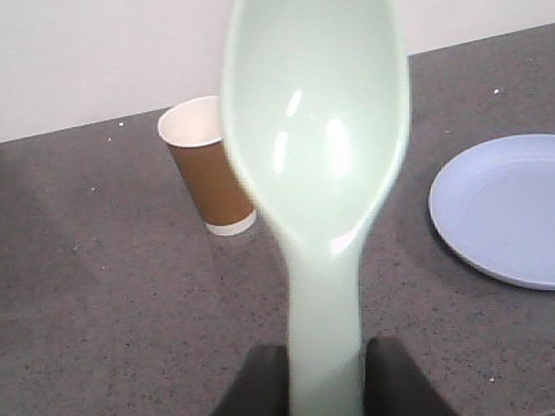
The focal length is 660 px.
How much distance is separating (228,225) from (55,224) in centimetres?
21.7

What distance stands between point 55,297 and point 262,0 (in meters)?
0.599

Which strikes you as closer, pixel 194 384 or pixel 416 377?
pixel 416 377

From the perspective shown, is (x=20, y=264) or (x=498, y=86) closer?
(x=20, y=264)

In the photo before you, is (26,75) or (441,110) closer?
(441,110)

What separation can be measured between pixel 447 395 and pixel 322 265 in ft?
1.450

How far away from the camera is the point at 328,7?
0.489 feet

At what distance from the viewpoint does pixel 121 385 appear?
23.10 inches

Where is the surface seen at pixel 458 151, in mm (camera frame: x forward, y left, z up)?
(757, -210, 65)

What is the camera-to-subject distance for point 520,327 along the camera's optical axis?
55.7cm

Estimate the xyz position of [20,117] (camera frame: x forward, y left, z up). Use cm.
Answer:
(93.0, 34.7, 12.3)

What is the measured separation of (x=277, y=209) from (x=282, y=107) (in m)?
0.029

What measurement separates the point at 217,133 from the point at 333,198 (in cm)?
53.6

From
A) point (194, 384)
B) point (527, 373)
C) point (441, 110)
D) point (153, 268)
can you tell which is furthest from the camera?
point (441, 110)

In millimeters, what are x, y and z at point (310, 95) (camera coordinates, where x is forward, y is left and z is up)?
(151, -8, 26)

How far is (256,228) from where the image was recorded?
2.348 ft

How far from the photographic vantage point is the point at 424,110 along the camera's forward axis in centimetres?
83.4

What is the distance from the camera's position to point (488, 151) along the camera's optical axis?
0.708 meters

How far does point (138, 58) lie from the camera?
2.955 feet

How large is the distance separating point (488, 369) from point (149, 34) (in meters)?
0.606

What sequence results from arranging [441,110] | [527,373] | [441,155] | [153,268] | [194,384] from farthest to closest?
1. [441,110]
2. [441,155]
3. [153,268]
4. [194,384]
5. [527,373]

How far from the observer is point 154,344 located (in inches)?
24.25

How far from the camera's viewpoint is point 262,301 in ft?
2.075
